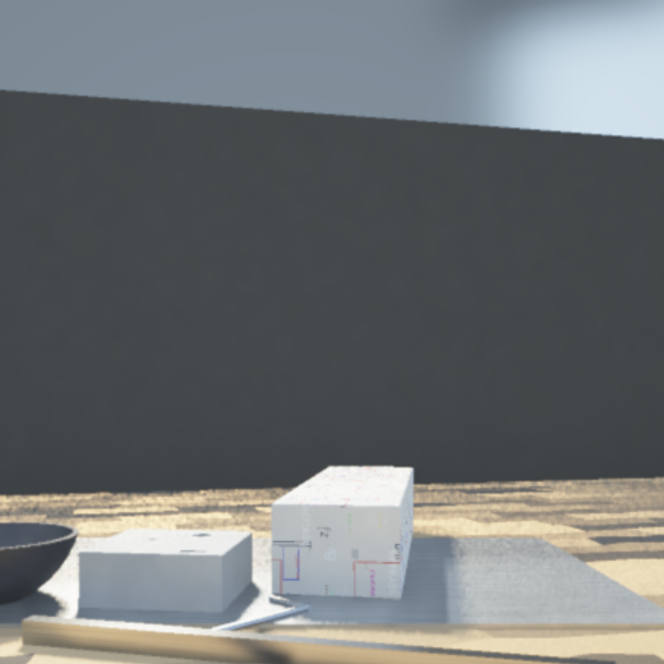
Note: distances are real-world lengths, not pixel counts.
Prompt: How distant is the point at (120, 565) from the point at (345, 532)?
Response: 5 inches

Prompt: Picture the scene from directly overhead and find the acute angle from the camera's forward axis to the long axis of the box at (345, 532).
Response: 7°

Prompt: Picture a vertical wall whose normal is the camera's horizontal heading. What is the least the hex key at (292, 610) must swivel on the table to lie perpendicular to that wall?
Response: 40°

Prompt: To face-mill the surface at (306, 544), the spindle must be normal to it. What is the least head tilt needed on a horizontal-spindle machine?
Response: 0°

